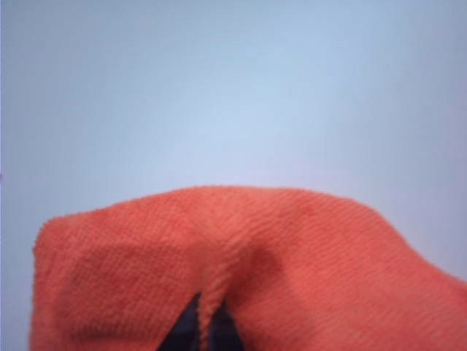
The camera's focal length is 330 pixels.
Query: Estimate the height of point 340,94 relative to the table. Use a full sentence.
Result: Measured up from the table, point 340,94 is at 0.000 m.
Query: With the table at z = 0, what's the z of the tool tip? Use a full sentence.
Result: The fingertips are 0.066 m off the table.
